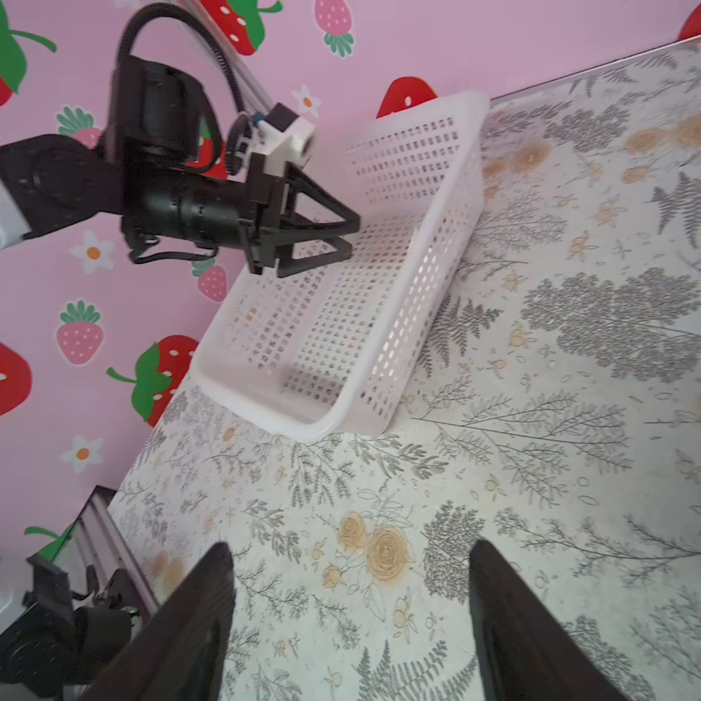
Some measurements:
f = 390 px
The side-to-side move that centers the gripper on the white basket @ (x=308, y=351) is 50 mm to the left.
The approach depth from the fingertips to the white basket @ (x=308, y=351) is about 384 mm.
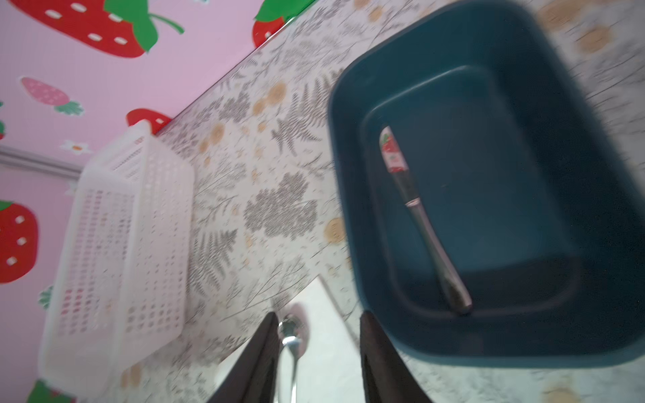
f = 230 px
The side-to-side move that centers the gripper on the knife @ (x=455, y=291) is 119 mm to the right.
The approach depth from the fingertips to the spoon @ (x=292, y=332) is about 109 mm.
